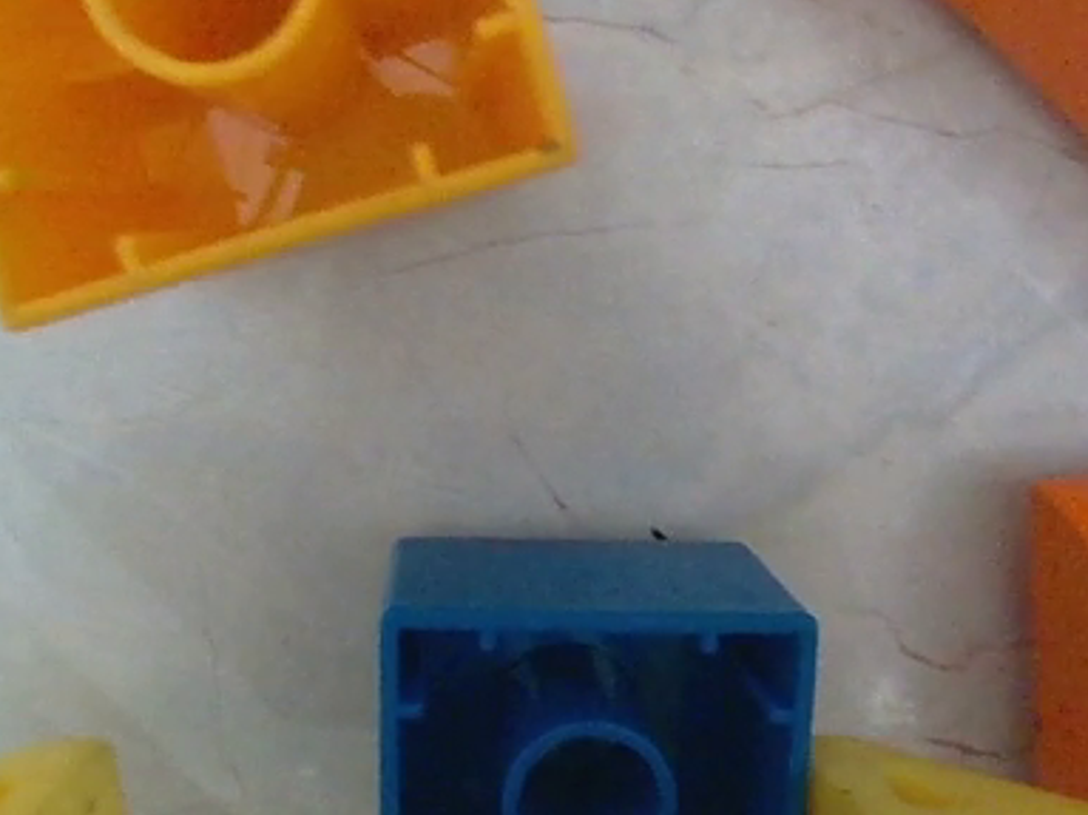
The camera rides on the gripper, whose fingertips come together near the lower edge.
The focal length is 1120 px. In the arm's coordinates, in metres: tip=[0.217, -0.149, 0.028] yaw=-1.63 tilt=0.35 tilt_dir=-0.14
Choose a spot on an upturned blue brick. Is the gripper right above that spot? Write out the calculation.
Upturned blue brick: at (595, 770)
Spot straight below the gripper: (445, 797)
Error right in the picture ≈ 0.013 m
Error up in the picture ≈ 0.004 m
Picture right, in the arm's axes = (cos(yaw), sin(yaw)) = (cos(-1.63), sin(-1.63)) = (-0.059, -0.998)
Picture up, in the arm's axes = (-sin(yaw), cos(yaw)) = (0.998, -0.059)
Move = error right · picture right + error up · picture up = 0.013 · (-0.059, -0.998) + 0.004 · (0.998, -0.059) = (0.003, -0.013) m
New position = tip + move = (0.217, -0.149) + (0.003, -0.013) = (0.220, -0.162) m
Length of the move = √(0.003² + (-0.013)²) = 0.013 m
Lined up (within 0.02 m)? 0.013 < 0.02, so yes
